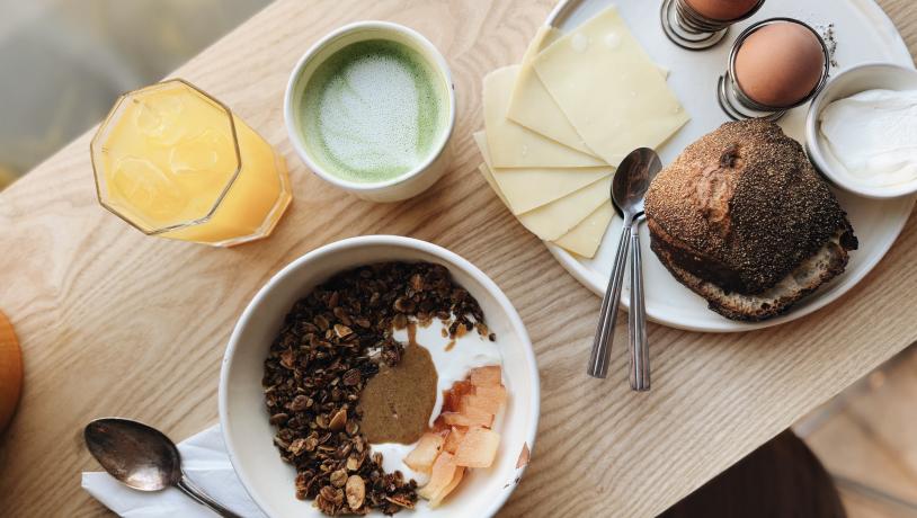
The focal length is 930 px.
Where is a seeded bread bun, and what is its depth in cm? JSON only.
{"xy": [747, 221], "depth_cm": 45.8}
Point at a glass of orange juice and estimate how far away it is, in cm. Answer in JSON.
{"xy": [187, 167], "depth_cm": 47.8}
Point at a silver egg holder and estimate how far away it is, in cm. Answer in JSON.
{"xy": [746, 103], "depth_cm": 48.8}
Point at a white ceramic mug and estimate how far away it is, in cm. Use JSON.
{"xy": [329, 48], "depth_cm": 47.7}
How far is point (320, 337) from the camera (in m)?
0.48
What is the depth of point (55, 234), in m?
0.52
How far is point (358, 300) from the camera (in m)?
0.48
